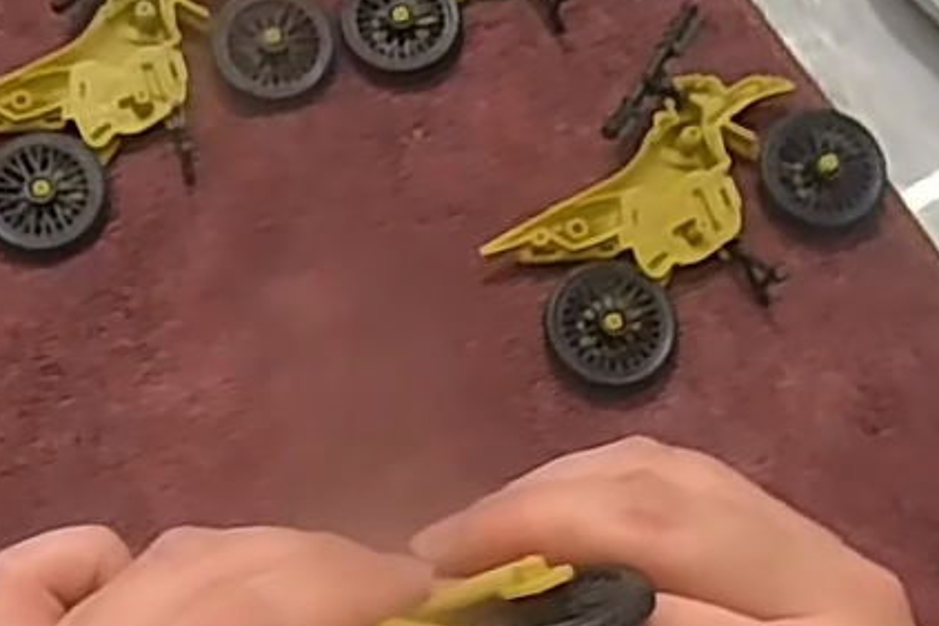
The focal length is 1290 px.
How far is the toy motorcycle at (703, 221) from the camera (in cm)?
38.2
